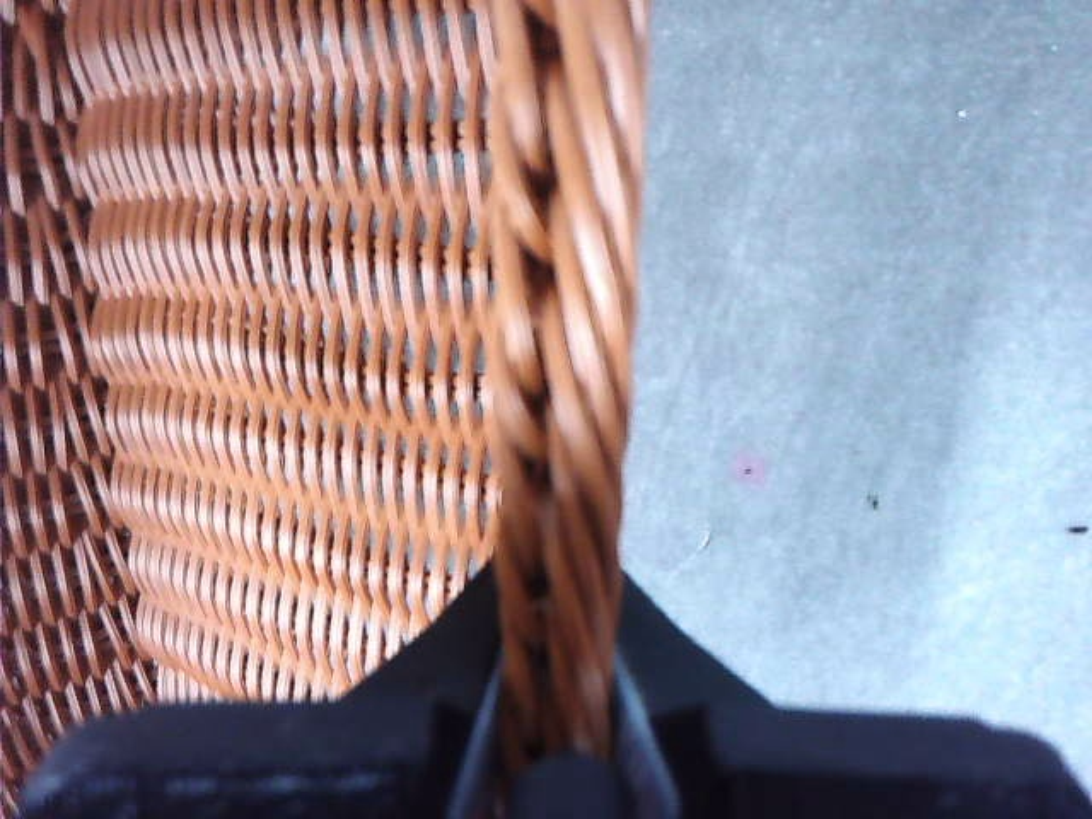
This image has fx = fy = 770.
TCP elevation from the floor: 12 centimetres
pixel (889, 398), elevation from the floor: 0 centimetres
